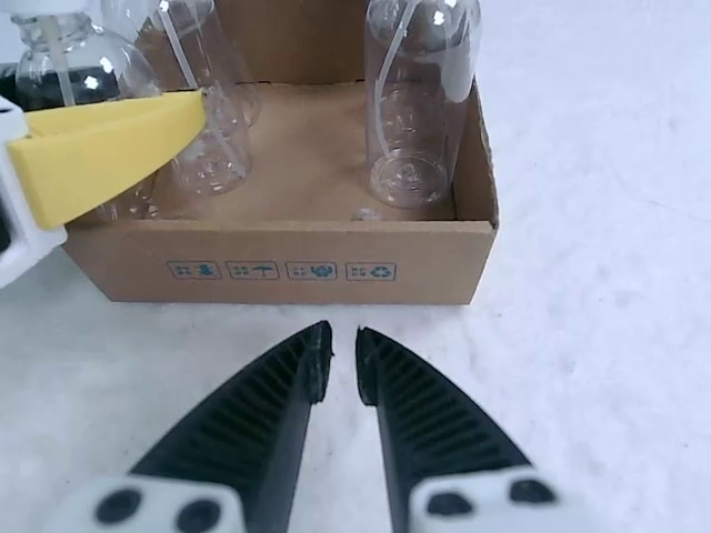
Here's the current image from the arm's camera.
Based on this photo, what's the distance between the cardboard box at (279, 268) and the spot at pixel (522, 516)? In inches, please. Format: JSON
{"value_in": 5.4}

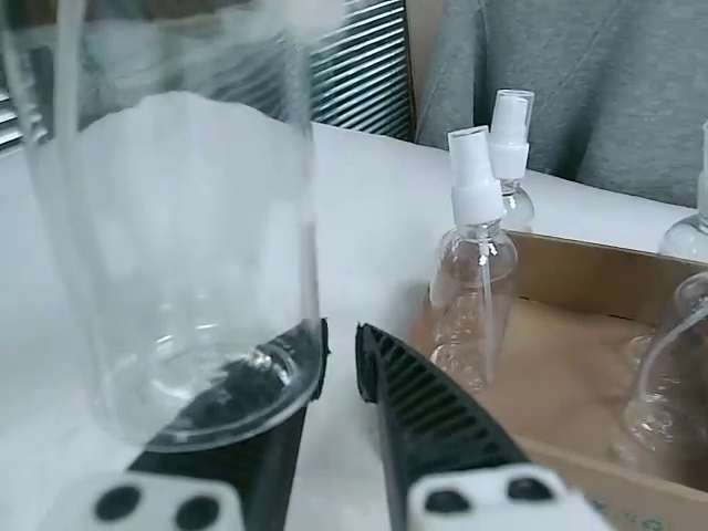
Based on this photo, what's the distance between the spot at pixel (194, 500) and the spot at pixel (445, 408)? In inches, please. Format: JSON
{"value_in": 2.0}

